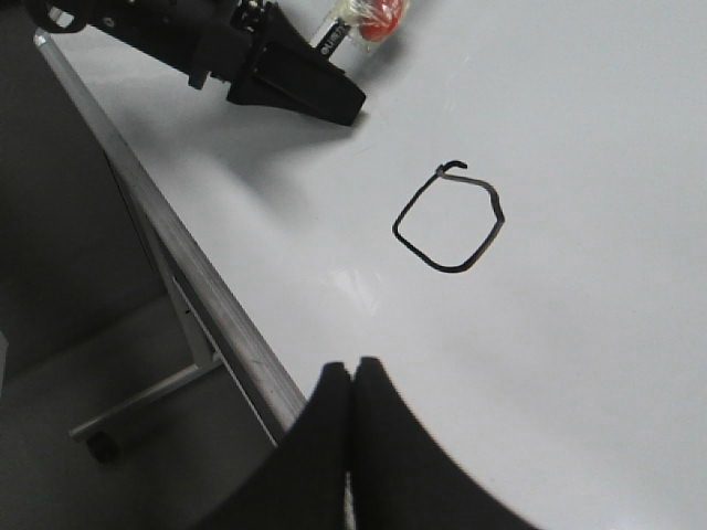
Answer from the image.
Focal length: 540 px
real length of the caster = 7.5 centimeters
